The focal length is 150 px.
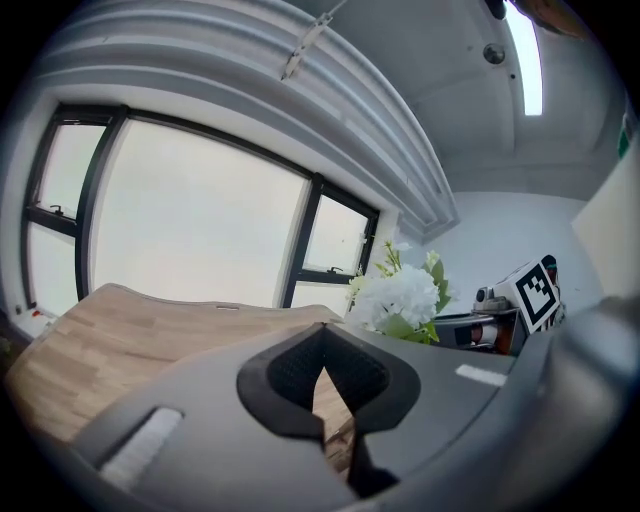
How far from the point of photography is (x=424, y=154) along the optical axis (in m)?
0.85

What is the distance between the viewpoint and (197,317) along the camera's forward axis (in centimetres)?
51.9

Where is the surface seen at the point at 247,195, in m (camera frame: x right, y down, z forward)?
(-0.544, -0.412, 1.015)

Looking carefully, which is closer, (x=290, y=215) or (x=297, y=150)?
(x=297, y=150)

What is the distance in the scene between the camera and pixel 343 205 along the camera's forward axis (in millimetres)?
1494

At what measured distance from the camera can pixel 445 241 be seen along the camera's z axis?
181.3cm

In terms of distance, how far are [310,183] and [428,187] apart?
115.9 centimetres

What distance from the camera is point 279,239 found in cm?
121.3

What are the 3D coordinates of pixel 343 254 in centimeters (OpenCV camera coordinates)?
(24.0, 3.6, 160.9)

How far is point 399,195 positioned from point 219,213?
68.15 inches

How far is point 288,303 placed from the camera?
121.9 centimetres

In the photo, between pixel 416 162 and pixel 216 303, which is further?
pixel 416 162

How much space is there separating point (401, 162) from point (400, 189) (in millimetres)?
514

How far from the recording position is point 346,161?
3.449 ft

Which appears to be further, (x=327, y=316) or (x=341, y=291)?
(x=341, y=291)

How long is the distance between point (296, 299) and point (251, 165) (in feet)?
3.91

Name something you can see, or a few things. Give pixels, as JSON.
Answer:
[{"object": "flowers", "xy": [400, 299]}]

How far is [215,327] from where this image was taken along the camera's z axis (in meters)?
0.51
